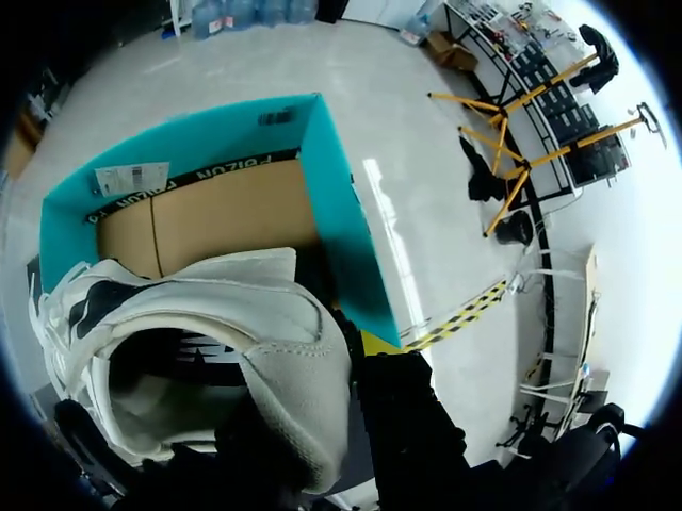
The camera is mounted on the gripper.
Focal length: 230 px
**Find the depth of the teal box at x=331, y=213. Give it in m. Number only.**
0.26

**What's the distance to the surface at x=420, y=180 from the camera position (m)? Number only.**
1.37

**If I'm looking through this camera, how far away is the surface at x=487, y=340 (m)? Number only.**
1.43

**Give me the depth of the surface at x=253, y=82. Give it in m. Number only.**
1.11

